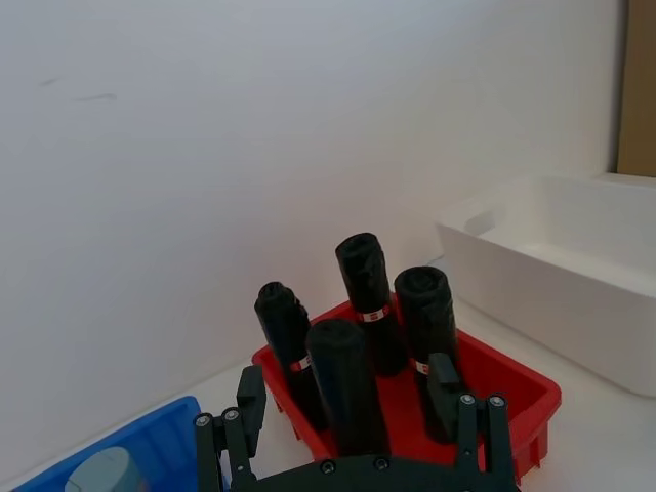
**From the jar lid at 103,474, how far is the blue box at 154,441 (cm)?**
6.8 centimetres

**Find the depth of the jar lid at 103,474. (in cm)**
31.0 centimetres

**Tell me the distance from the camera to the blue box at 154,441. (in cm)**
37.7 centimetres

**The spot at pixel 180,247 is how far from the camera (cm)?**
46.2 centimetres

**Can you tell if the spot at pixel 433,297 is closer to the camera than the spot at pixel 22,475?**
yes

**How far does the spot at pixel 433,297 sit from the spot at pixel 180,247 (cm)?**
30.1 centimetres

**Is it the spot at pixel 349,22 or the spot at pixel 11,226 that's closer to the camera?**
the spot at pixel 11,226

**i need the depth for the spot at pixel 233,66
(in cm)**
44.1 centimetres

